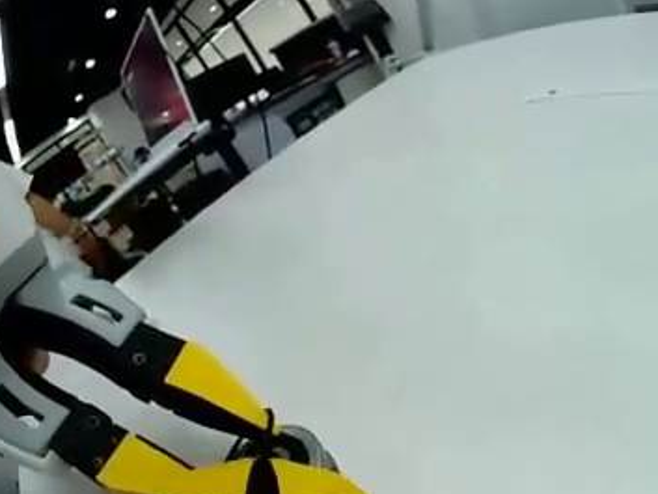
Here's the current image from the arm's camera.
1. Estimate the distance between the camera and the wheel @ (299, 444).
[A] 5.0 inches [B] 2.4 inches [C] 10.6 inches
[A]
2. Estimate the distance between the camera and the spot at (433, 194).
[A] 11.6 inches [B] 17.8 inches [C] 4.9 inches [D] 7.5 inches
[A]
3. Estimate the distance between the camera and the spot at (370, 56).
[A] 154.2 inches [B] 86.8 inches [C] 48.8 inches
[B]
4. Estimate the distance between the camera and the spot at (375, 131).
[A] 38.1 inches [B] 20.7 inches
[B]
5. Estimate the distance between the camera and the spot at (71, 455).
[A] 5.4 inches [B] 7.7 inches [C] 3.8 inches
[C]
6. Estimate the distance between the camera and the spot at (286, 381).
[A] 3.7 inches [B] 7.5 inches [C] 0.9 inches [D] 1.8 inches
[B]
